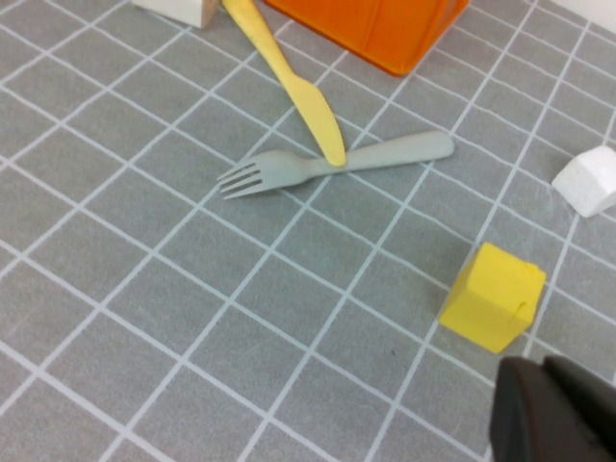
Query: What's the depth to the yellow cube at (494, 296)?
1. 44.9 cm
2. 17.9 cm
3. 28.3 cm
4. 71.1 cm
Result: 3.
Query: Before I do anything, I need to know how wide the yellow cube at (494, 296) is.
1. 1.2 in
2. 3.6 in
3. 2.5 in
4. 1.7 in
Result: 4.
